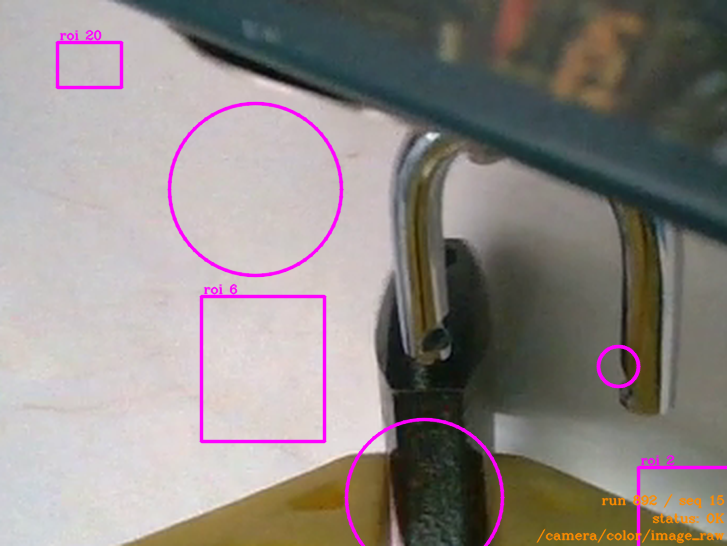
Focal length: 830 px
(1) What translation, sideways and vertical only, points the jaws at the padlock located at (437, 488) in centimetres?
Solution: 0.0 to the left; 0.7 up
